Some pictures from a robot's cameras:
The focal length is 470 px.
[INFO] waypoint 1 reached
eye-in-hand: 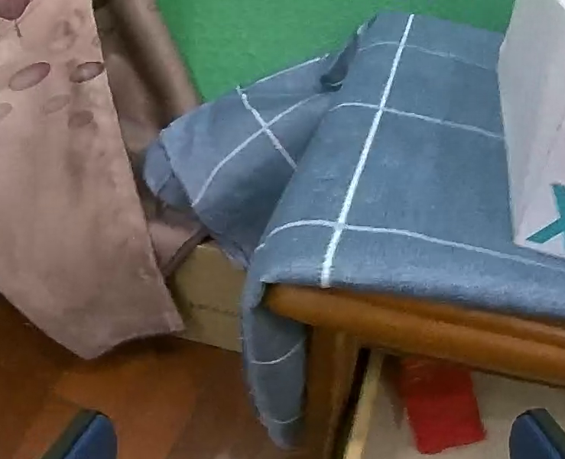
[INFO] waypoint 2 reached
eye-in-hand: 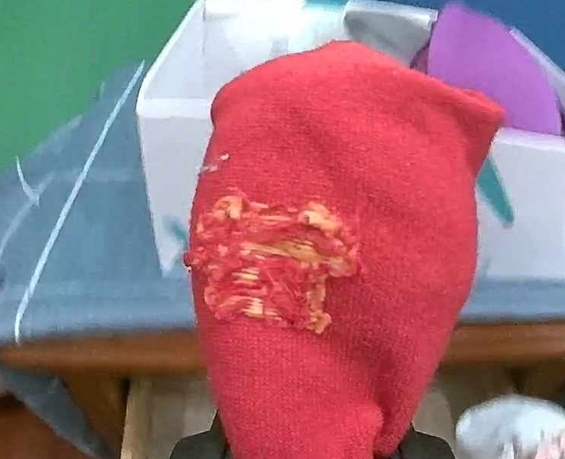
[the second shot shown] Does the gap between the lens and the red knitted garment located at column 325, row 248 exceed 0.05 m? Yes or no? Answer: Yes
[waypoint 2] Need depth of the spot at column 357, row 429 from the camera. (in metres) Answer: 0.080 m
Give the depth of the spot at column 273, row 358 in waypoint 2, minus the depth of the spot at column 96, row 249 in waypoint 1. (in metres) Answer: -0.486 m
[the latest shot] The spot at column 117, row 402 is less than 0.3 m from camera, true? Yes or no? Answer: No
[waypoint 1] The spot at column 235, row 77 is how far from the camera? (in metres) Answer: 0.630 m
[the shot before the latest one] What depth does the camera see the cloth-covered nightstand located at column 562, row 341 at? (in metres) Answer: 0.181 m
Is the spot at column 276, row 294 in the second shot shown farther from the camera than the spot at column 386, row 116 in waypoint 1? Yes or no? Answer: No
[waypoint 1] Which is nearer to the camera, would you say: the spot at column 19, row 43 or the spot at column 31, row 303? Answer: The spot at column 19, row 43
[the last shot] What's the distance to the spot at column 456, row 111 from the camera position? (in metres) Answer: 0.079 m
